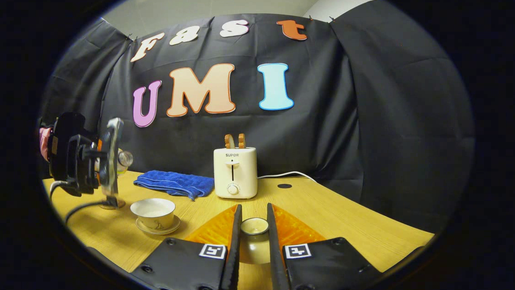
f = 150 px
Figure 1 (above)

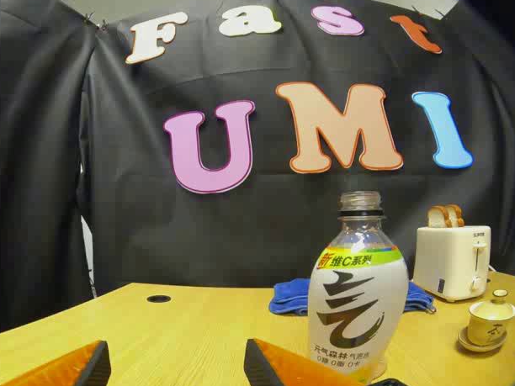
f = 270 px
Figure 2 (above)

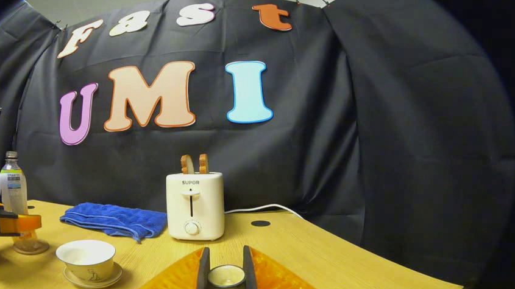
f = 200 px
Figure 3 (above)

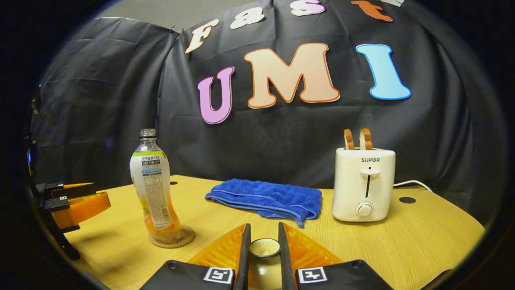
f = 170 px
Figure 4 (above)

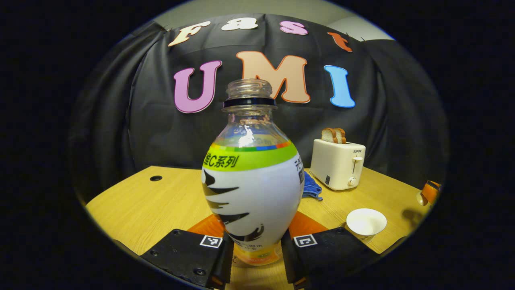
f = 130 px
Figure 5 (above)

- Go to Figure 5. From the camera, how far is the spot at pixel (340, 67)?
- 56.1 cm.
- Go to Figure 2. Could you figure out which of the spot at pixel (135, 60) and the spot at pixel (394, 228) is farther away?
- The spot at pixel (135, 60).
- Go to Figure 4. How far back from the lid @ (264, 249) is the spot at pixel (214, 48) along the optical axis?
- 74.9 cm.
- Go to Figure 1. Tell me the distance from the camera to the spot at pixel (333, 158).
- 68.7 cm.
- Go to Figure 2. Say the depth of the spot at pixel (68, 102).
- 77.8 cm.
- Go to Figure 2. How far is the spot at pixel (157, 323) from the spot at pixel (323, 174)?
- 64.0 cm.
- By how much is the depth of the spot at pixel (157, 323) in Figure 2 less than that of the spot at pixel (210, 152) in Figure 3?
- 33.3 cm.
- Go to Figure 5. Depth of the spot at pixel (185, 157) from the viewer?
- 66.4 cm.
